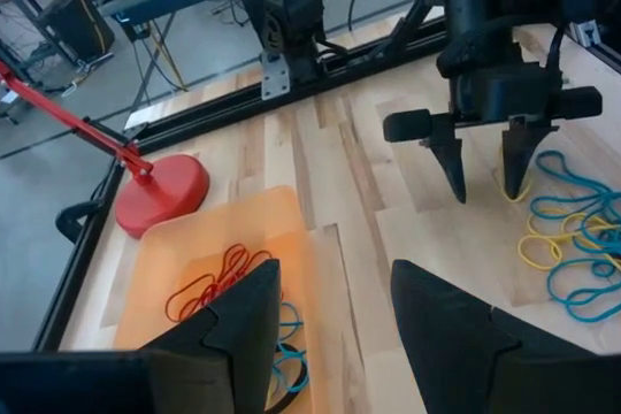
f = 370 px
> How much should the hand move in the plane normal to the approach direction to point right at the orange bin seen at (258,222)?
63 millimetres left, then 103 millimetres down.
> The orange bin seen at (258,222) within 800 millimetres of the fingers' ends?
Yes.
